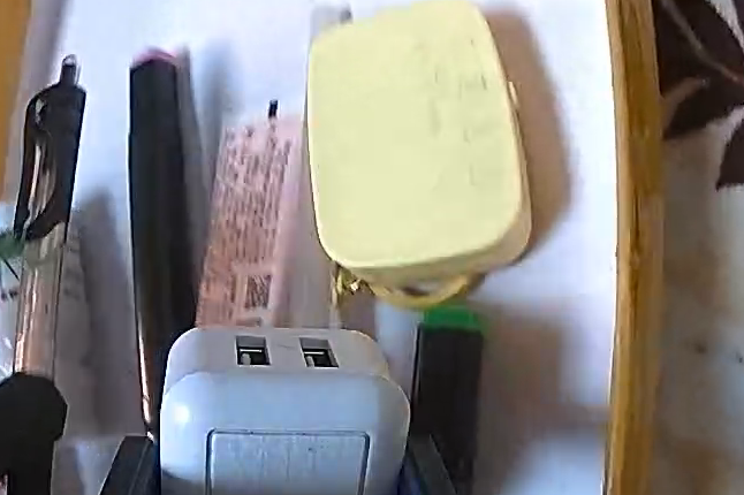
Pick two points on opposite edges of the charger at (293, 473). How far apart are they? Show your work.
Real size ≈ 3.7 cm
Opposite edges: (160, 470), (398, 476)
Size in pixels = sqrt((398 - 160)^2 + (476 - 470)^2) = 238 px
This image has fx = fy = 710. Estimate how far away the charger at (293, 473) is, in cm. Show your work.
Distance from the camera = focal length * real size / size in pixels = 710 * 3.7 / 238 = 11.0 cm
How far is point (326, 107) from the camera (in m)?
0.156
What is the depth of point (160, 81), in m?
0.210
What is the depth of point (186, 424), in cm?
10.5
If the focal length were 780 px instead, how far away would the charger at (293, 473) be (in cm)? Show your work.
Distance from the camera = focal length * real size / size in pixels = 780 * 3.7 / 238 = 12.1 cm
